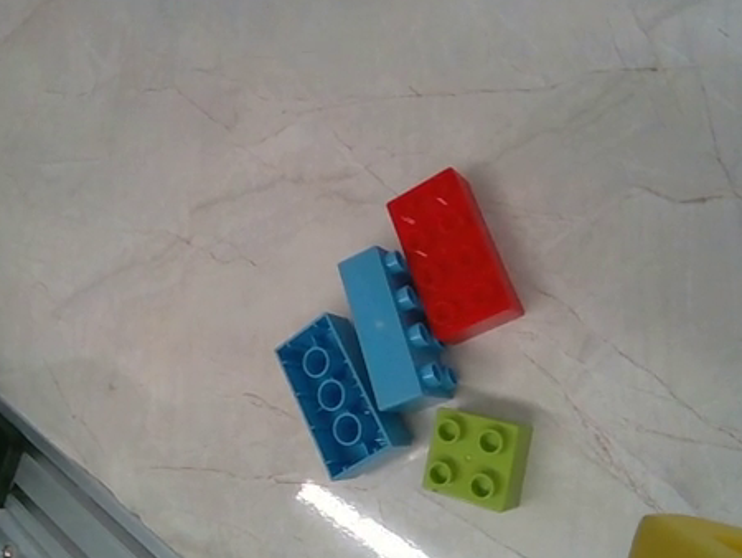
A tight bounding box around the lime-green plastic brick at <475, 461> must grow to also include the larger blue brick at <355, 436>. Which side edge has to be pushed outward, the right or left one?
Left.
If a sheet were pulled sideways across the picture so it covered the lime-green plastic brick at <475, 461> before the larger blue brick at <355, 436>, which side would it come from, right or left?
Right.
